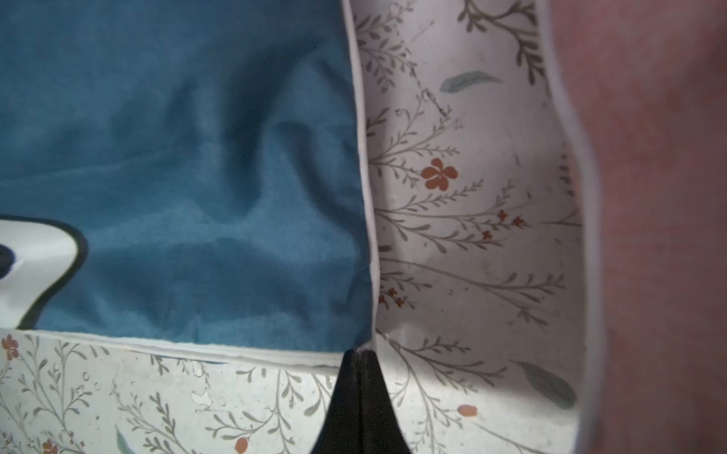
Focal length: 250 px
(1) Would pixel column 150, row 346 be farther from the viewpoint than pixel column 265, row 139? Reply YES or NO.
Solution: YES
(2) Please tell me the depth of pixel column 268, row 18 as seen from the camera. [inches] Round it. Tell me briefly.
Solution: Pixel column 268, row 18 sits about 4 in away.
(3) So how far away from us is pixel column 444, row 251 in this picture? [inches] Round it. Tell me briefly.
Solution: It's about 5 in away.
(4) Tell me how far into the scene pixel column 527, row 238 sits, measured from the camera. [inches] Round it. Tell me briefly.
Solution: Approximately 4 in.
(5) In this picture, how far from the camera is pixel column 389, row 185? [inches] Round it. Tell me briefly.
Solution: 5 in.
